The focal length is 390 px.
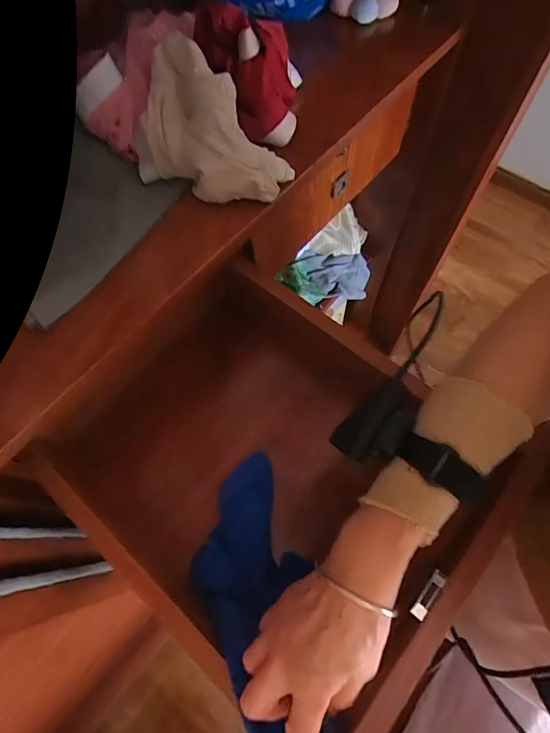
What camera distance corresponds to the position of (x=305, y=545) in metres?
0.404

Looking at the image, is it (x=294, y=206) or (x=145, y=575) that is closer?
(x=145, y=575)

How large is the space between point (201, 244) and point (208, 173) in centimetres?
8.7

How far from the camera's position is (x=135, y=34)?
38.4cm

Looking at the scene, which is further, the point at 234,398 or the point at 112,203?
the point at 234,398

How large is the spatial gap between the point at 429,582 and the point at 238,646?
6.05 inches

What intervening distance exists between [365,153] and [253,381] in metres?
0.323

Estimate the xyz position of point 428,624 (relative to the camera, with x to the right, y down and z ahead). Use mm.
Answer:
(107, 181, 275)

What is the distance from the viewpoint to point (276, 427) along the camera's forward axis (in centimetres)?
50.0

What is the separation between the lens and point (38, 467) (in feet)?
1.179

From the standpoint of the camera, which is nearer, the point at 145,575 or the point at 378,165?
the point at 145,575

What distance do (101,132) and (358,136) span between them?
0.920 ft

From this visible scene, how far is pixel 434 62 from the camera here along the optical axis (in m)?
0.428

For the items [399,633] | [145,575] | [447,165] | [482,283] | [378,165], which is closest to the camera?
[399,633]

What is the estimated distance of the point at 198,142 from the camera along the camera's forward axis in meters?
0.348

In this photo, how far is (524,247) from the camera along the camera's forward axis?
114.7cm

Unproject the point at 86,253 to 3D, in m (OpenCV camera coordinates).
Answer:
(-0.190, -0.114, 0.396)

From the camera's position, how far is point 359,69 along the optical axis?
1.392ft

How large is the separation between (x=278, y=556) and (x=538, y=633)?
231 millimetres

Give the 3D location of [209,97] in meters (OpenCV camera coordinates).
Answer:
(-0.055, -0.227, 0.331)

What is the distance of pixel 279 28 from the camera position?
36.4 cm

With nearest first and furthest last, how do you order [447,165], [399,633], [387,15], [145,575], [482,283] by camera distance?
[399,633] → [145,575] → [387,15] → [447,165] → [482,283]

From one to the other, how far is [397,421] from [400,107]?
39.4 cm
